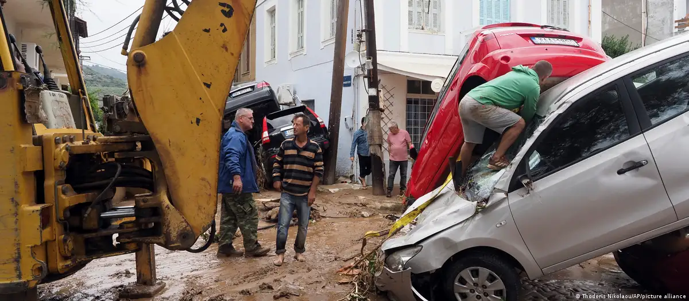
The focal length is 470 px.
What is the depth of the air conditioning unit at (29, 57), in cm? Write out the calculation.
Edges: (30, 42), (35, 69)
True span ≈ 34.5 cm
Span in the image = √((35 − 30)² + (69 − 42)²) = 27 px
Depth = focal length × true span ÷ span in the image = 470 × 34.5 ÷ 27 = 600.6 cm
